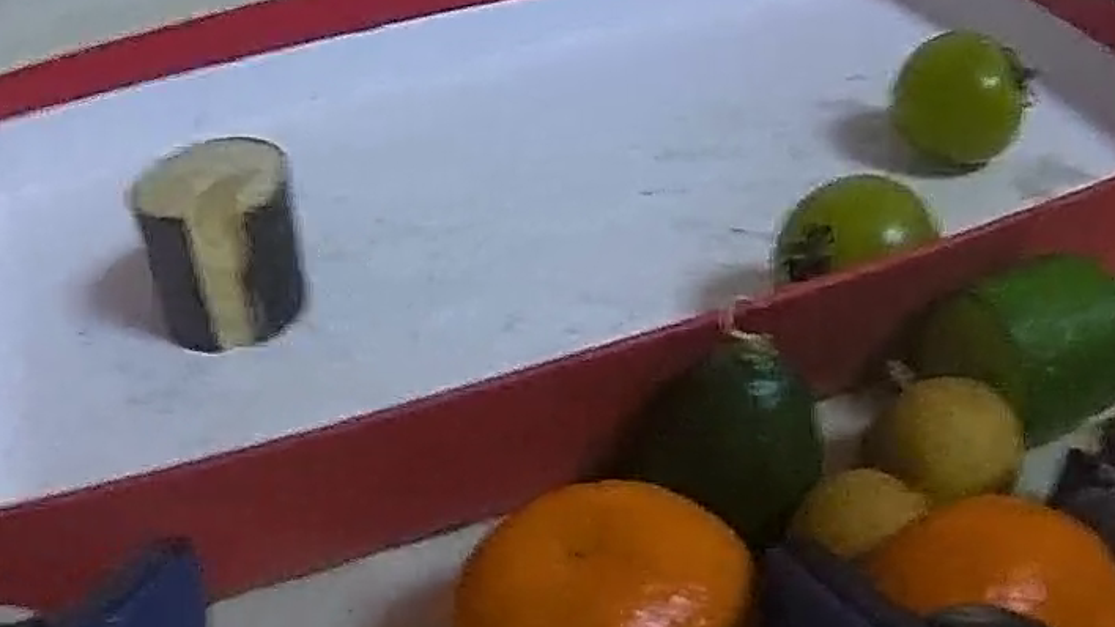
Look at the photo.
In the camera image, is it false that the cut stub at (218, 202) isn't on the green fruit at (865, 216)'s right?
No.

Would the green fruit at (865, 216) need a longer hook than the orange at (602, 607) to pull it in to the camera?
Yes.

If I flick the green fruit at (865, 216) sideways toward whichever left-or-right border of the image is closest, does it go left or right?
Right.

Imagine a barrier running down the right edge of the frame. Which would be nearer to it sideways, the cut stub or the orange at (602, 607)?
The orange.

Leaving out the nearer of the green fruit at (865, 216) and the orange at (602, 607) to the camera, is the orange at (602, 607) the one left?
No.

